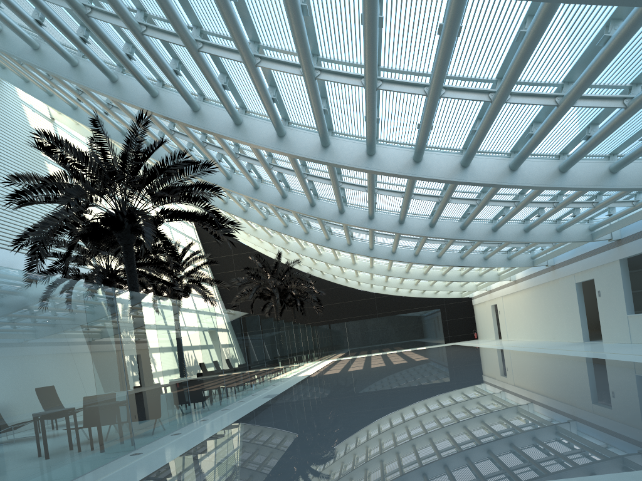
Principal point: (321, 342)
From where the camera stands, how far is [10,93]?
21625 mm

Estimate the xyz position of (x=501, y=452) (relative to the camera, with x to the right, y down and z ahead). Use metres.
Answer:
(1.83, 1.12, 5.53)

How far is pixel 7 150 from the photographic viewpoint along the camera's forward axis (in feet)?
65.1

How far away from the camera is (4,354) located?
236 inches

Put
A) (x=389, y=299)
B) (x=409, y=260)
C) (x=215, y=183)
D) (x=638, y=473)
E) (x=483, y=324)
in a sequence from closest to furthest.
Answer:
(x=638, y=473) < (x=215, y=183) < (x=409, y=260) < (x=483, y=324) < (x=389, y=299)

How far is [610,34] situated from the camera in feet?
20.9

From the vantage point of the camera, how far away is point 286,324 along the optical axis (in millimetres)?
26529

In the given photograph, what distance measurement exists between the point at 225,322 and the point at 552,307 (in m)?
15.3

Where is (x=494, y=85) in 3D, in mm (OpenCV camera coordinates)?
(2634, -3903, 8305)

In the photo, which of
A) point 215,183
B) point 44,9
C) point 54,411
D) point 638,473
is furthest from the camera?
point 215,183

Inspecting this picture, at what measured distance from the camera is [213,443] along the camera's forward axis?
28.7 feet

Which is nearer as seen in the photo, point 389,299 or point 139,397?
point 139,397

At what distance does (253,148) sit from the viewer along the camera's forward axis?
507 inches

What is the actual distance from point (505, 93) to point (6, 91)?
21225 millimetres

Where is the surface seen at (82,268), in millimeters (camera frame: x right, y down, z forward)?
(-9671, -2967, 22159)

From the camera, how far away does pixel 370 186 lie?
13.5 m

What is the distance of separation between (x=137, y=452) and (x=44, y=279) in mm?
3060

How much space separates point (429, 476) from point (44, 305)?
16.8ft

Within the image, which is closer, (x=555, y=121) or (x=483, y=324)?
(x=555, y=121)

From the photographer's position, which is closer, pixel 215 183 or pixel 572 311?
pixel 215 183

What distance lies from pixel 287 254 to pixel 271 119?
25528 mm

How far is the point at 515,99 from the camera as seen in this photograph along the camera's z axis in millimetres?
8088

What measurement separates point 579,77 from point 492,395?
5.17 meters
